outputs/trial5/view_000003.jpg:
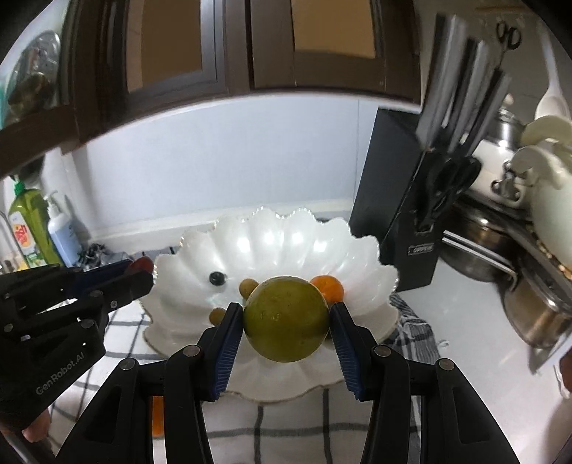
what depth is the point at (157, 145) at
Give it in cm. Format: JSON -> {"answer_cm": 32}
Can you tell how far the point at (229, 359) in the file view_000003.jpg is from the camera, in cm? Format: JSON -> {"answer_cm": 8}
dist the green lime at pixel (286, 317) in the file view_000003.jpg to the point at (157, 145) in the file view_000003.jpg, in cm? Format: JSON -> {"answer_cm": 36}
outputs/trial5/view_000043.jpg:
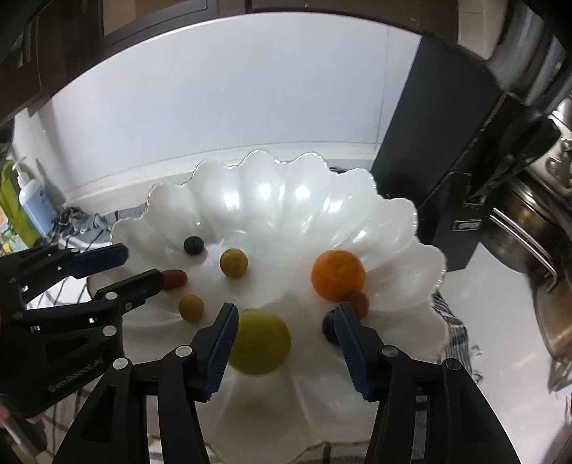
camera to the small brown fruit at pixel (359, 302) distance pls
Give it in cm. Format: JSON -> {"answer_cm": 16}
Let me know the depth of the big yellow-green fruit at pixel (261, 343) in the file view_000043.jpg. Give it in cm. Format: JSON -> {"answer_cm": 13}
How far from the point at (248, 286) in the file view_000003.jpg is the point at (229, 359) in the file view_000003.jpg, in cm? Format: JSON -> {"answer_cm": 19}
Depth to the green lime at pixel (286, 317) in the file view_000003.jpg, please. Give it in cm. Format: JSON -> {"answer_cm": 10}
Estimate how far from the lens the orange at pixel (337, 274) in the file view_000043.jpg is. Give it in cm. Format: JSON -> {"answer_cm": 17}
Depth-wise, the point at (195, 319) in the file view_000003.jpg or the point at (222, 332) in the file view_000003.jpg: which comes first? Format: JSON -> {"answer": "point at (222, 332) in the file view_000003.jpg"}
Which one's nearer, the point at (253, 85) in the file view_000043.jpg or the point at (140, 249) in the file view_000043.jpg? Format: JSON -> {"answer": "point at (140, 249) in the file view_000043.jpg"}
